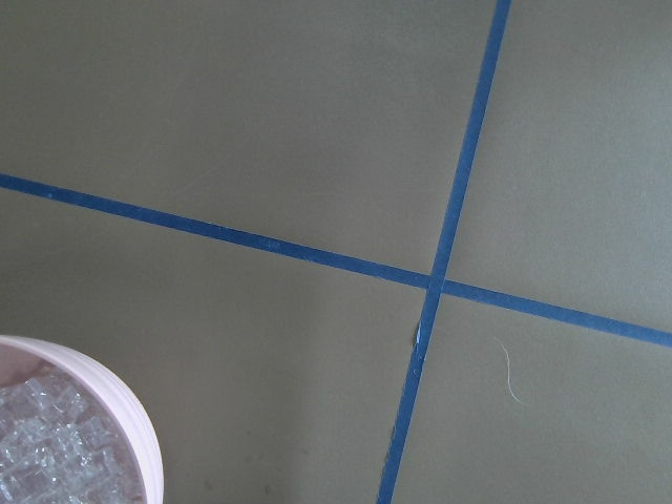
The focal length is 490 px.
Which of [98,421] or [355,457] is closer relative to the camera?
[98,421]

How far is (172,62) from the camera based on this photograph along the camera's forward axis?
358 mm

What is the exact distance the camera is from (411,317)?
0.352m

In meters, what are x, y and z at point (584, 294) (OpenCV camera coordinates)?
(0.178, 0.032, 0.350)

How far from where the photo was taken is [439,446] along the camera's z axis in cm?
34.9

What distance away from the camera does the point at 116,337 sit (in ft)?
1.160

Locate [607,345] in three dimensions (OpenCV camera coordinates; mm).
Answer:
(195, 69, 350)

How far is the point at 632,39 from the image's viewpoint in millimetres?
354

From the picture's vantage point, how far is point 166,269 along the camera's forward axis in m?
0.354

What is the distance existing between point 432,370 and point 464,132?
174mm

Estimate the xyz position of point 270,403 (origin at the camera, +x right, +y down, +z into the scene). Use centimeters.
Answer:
(-4.8, 11.1, 35.1)

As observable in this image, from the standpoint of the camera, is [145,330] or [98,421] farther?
[145,330]

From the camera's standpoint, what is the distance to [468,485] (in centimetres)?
34.8

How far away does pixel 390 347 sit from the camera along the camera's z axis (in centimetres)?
35.1

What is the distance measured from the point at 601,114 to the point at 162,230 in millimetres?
331

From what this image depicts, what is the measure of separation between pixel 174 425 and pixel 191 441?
0.66 inches

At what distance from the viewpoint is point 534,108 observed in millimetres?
354

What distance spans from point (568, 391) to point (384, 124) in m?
0.234

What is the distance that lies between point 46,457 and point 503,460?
0.303 m

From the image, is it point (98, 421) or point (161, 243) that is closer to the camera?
point (98, 421)

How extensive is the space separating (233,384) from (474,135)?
0.251 meters
